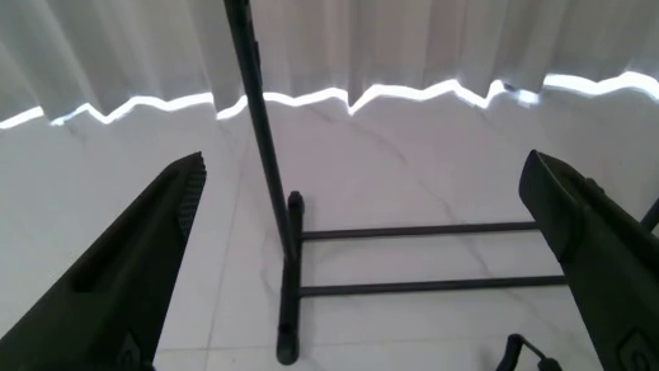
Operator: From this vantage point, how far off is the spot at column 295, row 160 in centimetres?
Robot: 114.2
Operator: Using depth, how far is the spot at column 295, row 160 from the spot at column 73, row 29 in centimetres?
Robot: 73.6
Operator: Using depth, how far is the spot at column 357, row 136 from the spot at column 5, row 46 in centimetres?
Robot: 103.8
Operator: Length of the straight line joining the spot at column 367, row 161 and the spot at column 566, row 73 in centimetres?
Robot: 73.3
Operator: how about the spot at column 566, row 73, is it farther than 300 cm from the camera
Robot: No
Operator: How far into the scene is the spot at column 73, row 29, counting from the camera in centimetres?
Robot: 114.8
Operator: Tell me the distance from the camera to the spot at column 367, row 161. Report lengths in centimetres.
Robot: 112.5
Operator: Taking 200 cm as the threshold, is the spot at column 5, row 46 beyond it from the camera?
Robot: No
